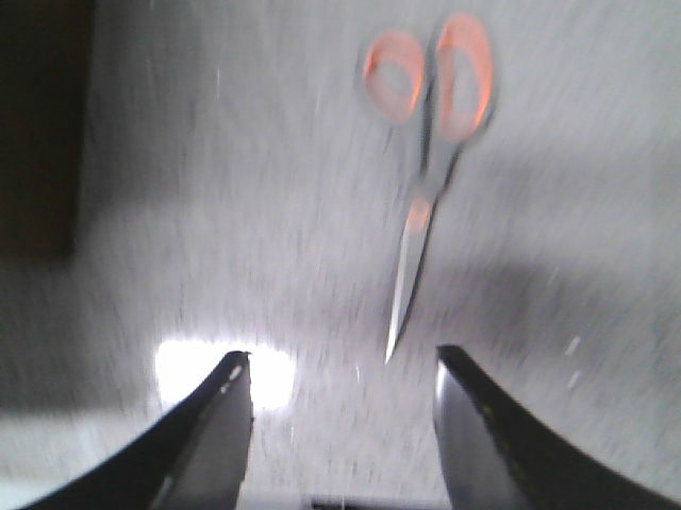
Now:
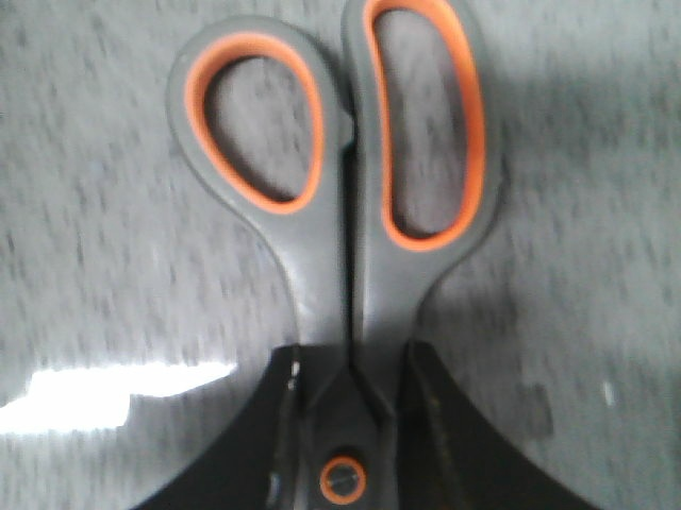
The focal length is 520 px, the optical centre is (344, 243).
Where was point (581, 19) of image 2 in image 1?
[540, 63]
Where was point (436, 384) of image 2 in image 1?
on the gripper
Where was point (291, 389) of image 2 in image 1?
on the gripper
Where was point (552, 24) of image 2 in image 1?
[527, 64]
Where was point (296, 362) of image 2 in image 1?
on the gripper
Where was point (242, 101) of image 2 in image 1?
[389, 89]
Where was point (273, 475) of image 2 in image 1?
on the gripper
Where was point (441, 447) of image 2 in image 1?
on the gripper
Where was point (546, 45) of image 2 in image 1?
[524, 73]
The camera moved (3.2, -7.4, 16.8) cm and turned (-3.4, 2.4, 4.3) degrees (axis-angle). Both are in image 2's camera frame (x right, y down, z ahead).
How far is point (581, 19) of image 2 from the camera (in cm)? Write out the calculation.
Match in image 1: (540, 63)
Lens distortion: small
Without the rotation = (540, 63) rotated by (3.4, -2.4, -4.3) degrees = (505, 17)
Parallax in x = 505 - 581 = -76 px
Pixels from centre = 505 - 344 = 161 px
Depth = (focal length · move right - pixels from centre · move ahead) / parallax = (520 · 3.2 - 161 · 16.8) / (-76) = (1664 - 2704.8) / (-76) = -1040.8 / (-76) = 13.7 cm
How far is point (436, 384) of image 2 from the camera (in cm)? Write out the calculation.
Match in image 1: it moves with the camera, so can't triangulate
Depth ≈ 9.5 cm
